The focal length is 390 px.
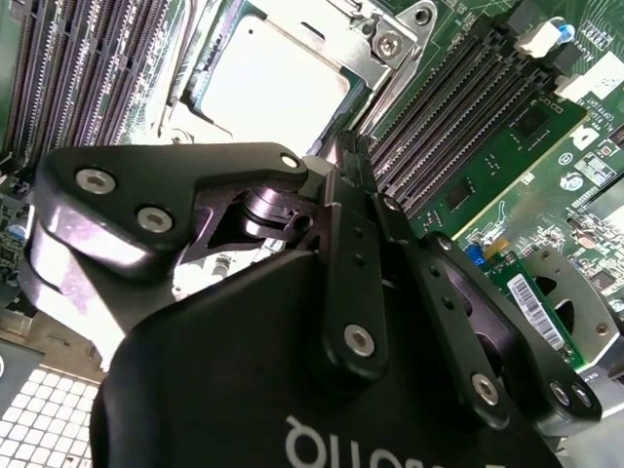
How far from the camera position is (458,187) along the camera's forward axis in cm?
14.7

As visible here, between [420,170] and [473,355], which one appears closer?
[473,355]

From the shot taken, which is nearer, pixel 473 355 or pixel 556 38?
pixel 473 355

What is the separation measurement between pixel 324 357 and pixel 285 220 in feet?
0.21

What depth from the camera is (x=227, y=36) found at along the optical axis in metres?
0.12

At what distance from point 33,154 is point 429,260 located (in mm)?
158

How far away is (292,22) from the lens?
121 millimetres

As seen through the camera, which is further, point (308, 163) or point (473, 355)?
point (308, 163)

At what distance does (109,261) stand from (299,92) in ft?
0.29

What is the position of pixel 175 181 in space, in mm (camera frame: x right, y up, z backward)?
(-29, 11, -84)

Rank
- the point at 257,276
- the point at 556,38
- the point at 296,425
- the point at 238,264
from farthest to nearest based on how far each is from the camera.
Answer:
the point at 238,264 > the point at 556,38 > the point at 257,276 > the point at 296,425

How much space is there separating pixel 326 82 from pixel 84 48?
0.275ft

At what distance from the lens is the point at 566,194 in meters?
0.16

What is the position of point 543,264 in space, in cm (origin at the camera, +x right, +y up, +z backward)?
(9.1, -1.2, -14.9)

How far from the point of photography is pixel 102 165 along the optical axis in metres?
0.08

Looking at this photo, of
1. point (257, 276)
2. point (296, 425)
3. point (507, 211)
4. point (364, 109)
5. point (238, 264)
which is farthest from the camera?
point (238, 264)

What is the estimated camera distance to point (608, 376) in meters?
0.20

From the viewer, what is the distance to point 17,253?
0.19 m

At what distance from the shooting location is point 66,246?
7.0 centimetres

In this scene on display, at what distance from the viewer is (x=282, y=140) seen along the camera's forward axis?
14.4 centimetres

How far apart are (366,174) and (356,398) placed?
0.09 m

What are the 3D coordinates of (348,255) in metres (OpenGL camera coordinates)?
(0.009, -0.005, -0.089)

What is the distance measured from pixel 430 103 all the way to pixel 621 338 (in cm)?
9.7
